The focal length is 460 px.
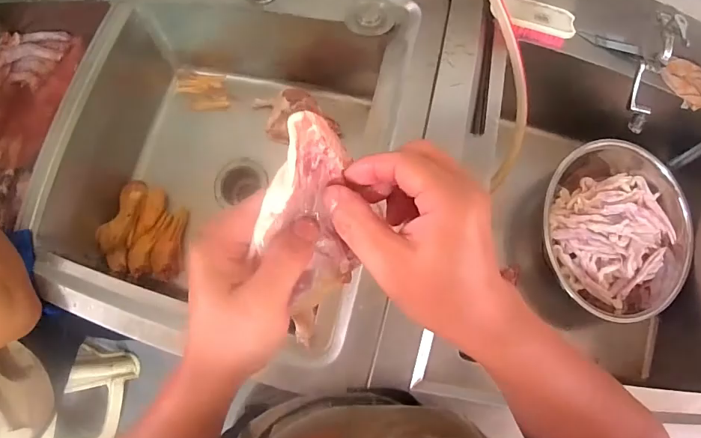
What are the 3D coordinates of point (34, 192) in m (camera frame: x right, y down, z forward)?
(-0.547, -0.043, 0.661)

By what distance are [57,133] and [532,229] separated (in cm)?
99.9

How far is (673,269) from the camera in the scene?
833mm

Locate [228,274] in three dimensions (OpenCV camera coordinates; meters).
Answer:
(-0.069, 0.032, 0.254)

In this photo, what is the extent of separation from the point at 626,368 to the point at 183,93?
1.184m

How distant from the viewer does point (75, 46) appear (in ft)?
3.021

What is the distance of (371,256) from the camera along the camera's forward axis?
25.6cm

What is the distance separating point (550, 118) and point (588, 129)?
8.5cm

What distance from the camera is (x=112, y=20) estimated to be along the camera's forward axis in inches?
29.56

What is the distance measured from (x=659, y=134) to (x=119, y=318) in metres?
1.104

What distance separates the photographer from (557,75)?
0.856 m

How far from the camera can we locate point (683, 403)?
21.55 inches

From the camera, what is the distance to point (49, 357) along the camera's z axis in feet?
2.974

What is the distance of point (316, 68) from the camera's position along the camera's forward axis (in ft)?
3.043

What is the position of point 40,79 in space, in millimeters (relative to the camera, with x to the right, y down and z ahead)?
(-751, -333, 894)

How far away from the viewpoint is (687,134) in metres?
0.807

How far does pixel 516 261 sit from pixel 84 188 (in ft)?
2.973
